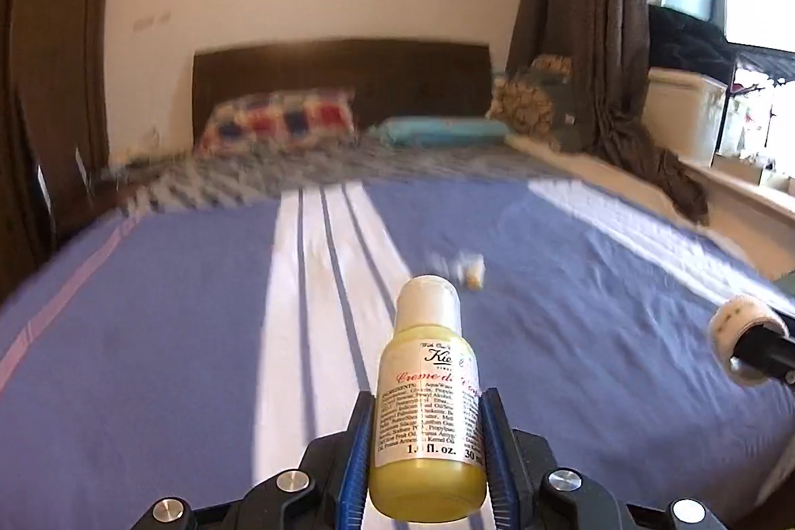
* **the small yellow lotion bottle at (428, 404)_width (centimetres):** 2.8
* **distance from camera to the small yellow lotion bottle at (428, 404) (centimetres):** 10.2
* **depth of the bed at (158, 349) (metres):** 0.408
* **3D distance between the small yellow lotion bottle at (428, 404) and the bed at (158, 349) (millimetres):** 438
